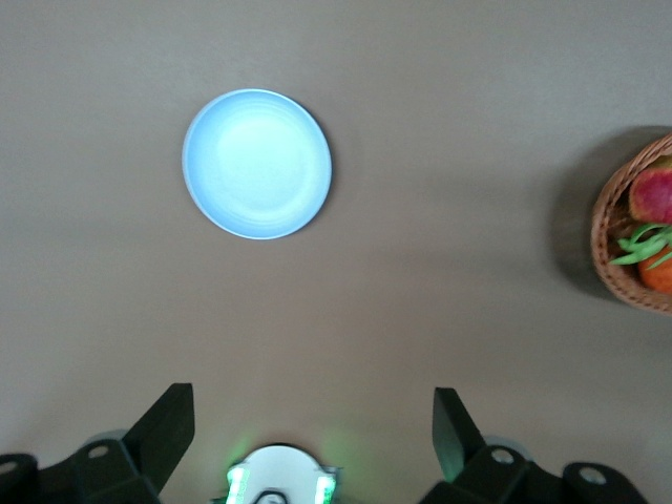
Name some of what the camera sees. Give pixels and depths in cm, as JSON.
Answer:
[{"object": "blue plate", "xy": [257, 163], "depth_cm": 56.4}, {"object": "apple", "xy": [653, 192], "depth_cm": 44.8}]

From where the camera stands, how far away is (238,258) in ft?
2.02

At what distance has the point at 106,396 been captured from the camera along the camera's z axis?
70.9 cm

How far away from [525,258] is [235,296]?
0.44 m

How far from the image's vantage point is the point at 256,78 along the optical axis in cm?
53.6

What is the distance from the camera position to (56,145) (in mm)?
577

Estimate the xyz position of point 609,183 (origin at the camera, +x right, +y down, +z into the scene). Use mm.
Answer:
(348, -94, 519)

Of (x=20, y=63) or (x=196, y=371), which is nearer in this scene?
(x=20, y=63)

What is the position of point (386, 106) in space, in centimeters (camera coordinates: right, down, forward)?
(6.3, -19.9, 53.9)

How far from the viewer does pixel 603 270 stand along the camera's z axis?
0.52 m

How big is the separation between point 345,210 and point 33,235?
0.48 m

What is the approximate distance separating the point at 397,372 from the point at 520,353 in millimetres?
196

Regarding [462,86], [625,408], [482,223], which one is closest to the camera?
[462,86]

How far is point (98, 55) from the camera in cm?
53.7

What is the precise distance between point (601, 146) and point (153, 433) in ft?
2.02

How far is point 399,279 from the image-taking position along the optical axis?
24.13 inches

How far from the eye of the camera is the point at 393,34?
51.2cm

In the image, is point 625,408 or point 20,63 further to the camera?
point 625,408
